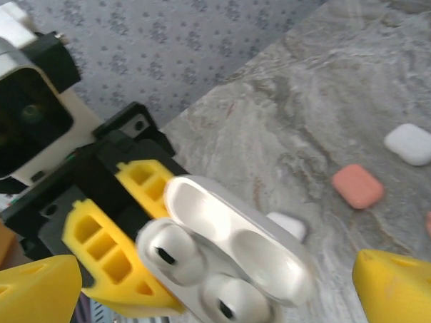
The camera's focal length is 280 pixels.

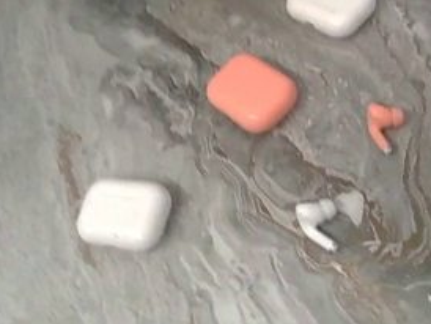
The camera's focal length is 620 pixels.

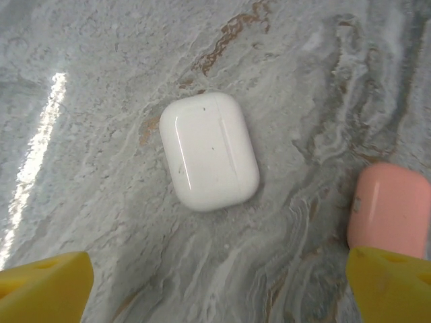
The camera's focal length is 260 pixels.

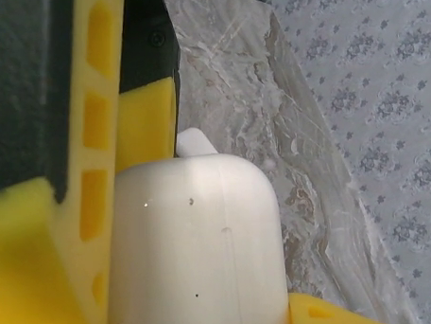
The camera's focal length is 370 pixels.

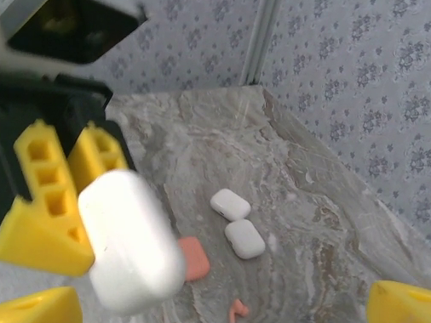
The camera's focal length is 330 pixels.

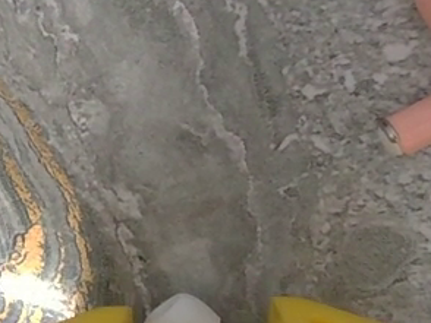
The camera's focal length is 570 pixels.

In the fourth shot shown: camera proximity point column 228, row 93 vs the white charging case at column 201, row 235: The white charging case at column 201, row 235.
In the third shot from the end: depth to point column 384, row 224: 58 cm.
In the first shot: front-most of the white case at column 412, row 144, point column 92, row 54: The white case at column 412, row 144.
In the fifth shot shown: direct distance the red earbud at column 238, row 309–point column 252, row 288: 4 cm.
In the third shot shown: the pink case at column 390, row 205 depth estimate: 15 cm.
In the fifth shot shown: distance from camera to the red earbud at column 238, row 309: 39 cm.
